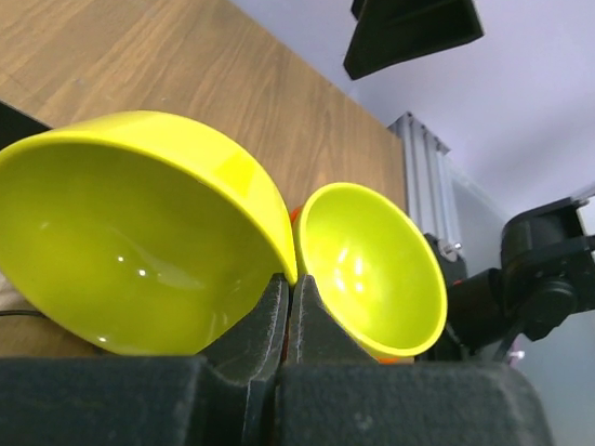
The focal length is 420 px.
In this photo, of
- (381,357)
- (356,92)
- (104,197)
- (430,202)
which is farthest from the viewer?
(356,92)

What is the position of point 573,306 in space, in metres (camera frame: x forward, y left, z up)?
(0.299, -0.203, -0.061)

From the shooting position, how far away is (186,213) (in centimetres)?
18.2

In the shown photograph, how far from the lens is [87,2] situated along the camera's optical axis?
1.073 feet

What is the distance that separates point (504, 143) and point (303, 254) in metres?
0.514

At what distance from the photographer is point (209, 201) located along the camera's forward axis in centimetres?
17.5

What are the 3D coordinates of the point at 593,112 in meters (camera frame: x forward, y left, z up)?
(0.553, -0.399, 0.150)

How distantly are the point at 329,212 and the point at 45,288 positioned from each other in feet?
0.531

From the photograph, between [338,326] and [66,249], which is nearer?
[338,326]

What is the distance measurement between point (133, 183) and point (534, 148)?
608mm

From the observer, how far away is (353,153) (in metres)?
0.464

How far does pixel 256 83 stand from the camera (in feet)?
1.365

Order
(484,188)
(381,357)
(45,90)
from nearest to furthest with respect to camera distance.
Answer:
1. (381,357)
2. (45,90)
3. (484,188)

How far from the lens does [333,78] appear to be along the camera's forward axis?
582 mm

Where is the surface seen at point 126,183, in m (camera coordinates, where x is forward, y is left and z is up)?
(0.169, 0.067, 0.015)

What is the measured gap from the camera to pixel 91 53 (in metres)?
0.303

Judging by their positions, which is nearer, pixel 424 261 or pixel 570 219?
pixel 424 261

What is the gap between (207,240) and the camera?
0.189 meters

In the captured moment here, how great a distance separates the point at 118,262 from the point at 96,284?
0.012 meters

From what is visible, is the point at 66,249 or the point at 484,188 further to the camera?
the point at 484,188

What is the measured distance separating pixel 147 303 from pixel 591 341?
0.696m

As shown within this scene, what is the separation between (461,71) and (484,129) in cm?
9.9

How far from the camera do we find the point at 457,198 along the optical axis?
0.579 metres
